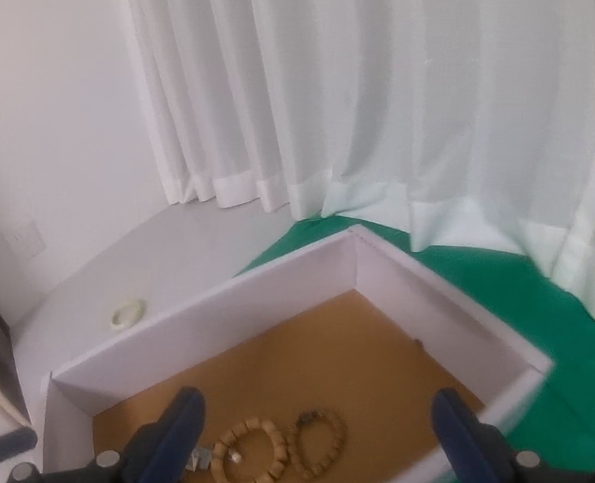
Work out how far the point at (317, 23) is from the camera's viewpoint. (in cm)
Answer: Somewhere near 53.3cm.
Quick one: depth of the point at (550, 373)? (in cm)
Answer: Close to 29.2cm.
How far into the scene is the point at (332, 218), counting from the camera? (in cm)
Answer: 69.3cm from the camera.
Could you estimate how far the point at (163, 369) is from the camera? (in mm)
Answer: It's 399mm away.
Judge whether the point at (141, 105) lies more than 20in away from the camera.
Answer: Yes
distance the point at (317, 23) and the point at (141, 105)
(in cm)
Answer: Best guess: 62.0cm.
